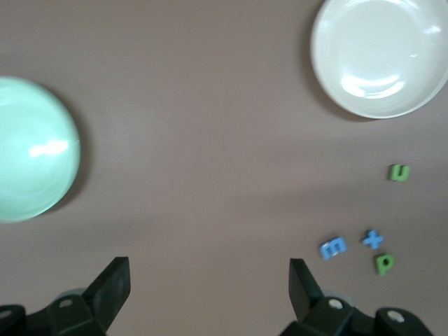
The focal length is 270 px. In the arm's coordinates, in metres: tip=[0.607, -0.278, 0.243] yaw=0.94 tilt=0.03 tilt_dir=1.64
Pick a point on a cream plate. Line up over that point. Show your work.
Cream plate: pixel (380, 50)
Where the gripper would land: (216, 200)
Gap right in the image ≈ 0.244 m
Gap up in the image ≈ 0.218 m
Image right, in the arm's axes = (cos(yaw), sin(yaw)) = (cos(0.94), sin(0.94)) = (0.590, 0.808)
Image up, in the arm's axes = (-sin(yaw), cos(yaw)) = (-0.808, 0.590)
Move = gap right * image right + gap up * image up = 0.244 * (0.590, 0.808) + 0.218 * (-0.808, 0.590) = (-0.032, 0.326) m
Target = tip + move = (0.607, -0.278) + (-0.032, 0.326) = (0.575, 0.048) m
Distance to move = sqrt((-0.032)^2 + 0.326^2) = 0.328 m
Lined up already (within 0.02 m)? 0.328 >= 0.02, so no
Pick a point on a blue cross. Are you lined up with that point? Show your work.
Blue cross: pixel (372, 239)
Where the gripper would land: (216, 200)
Gap right in the image ≈ 0.242 m
Gap up in the image ≈ -0.066 m
Image right, in the arm's axes = (cos(yaw), sin(yaw)) = (cos(0.94), sin(0.94)) = (0.590, 0.808)
Image up, in the arm's axes = (-sin(yaw), cos(yaw)) = (-0.808, 0.590)
Move = gap right * image right + gap up * image up = 0.242 * (0.590, 0.808) + (-0.066) * (-0.808, 0.590) = (0.196, 0.157) m
Target = tip + move = (0.607, -0.278) + (0.196, 0.157) = (0.803, -0.121) m
Distance to move = sqrt(0.196^2 + 0.157^2) = 0.251 m
Lined up (within 0.02 m)? 0.251 >= 0.02, so no
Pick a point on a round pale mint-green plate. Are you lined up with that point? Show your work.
Round pale mint-green plate: pixel (39, 139)
Where the gripper would land: (216, 200)
Gap right in the image ≈ -0.258 m
Gap up in the image ≈ 0.097 m
Image right, in the arm's axes = (cos(yaw), sin(yaw)) = (cos(0.94), sin(0.94)) = (0.590, 0.808)
Image up, in the arm's axes = (-sin(yaw), cos(yaw)) = (-0.808, 0.590)
Move = gap right * image right + gap up * image up = -0.258 * (0.590, 0.808) + 0.097 * (-0.808, 0.590) = (-0.231, -0.151) m
Target = tip + move = (0.607, -0.278) + (-0.231, -0.151) = (0.376, -0.429) m
Distance to move = sqrt((-0.231)^2 + (-0.151)^2) = 0.276 m
Lined up (within 0.02 m)? 0.276 >= 0.02, so no
